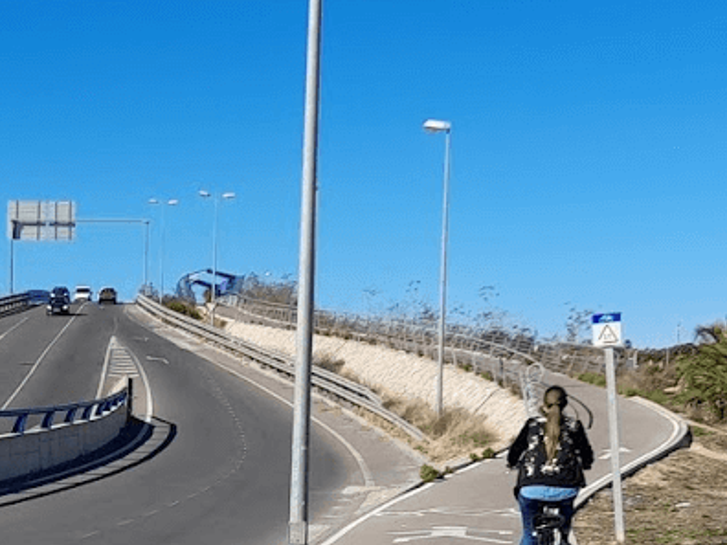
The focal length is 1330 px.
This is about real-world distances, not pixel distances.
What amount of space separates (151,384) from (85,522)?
31722 millimetres

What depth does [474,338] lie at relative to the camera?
5140cm

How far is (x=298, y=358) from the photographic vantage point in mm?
14583

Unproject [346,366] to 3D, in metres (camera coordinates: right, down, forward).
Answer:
(-0.78, 4.03, 57.44)

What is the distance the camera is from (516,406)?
38.4 meters

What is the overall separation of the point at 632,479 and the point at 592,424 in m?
8.84

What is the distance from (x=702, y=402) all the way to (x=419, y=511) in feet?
89.4

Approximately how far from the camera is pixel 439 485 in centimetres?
2433

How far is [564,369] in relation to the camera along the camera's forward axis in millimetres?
52723

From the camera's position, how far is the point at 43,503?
22.9 m

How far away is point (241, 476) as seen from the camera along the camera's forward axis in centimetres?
2878

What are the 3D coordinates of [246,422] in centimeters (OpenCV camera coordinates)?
(-360, 466, 4101)

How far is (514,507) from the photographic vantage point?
67.8 feet

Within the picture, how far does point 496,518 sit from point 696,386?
89.7 feet

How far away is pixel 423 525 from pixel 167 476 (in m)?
11.5

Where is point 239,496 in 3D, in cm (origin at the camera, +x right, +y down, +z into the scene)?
(-232, 423, 2486)

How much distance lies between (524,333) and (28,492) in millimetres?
32155

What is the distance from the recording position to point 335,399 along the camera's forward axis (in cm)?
4717
